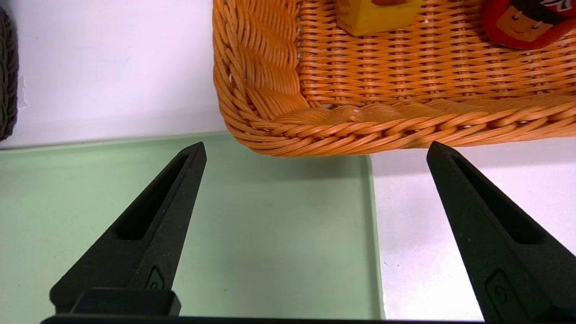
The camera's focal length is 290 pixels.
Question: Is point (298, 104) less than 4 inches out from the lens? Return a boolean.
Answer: false

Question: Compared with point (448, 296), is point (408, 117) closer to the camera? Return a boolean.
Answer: true

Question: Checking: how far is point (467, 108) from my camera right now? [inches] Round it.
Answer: 7 inches

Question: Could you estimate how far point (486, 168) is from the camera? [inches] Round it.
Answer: 9 inches

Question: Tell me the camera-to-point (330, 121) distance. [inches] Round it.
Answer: 6 inches

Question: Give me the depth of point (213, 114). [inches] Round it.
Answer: 10 inches

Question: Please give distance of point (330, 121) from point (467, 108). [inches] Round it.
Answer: 3 inches

